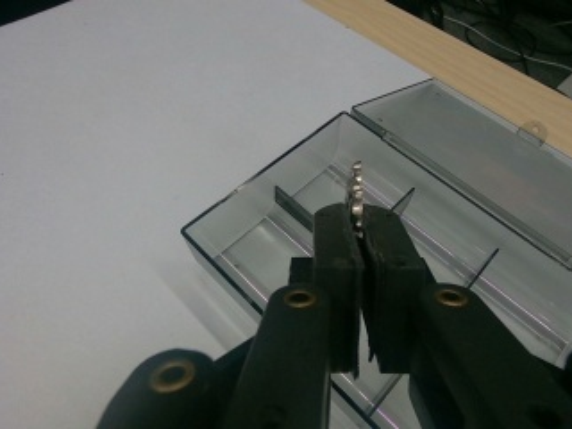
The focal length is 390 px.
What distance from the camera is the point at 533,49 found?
1.456 m

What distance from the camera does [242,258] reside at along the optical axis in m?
0.234

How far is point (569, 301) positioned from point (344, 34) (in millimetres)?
287

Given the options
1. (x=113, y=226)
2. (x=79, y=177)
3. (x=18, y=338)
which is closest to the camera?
(x=18, y=338)

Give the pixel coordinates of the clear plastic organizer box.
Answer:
(254, 235)

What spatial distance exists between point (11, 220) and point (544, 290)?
1.065ft

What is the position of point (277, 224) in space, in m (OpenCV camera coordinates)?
(-0.005, 0.006, 0.245)

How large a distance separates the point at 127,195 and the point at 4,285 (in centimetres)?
8.1

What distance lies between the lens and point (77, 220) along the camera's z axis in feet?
0.821

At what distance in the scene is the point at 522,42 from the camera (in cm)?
147.9

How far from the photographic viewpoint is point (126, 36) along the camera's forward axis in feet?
1.160

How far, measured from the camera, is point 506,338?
0.057 metres

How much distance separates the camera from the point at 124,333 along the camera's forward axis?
8.34 inches

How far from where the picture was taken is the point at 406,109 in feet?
0.992

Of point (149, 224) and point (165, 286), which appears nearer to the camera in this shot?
point (165, 286)

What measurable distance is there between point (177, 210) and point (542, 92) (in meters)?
0.349

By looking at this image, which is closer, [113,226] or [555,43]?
[113,226]

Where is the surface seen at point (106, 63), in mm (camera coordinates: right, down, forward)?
(-148, -125, 333)
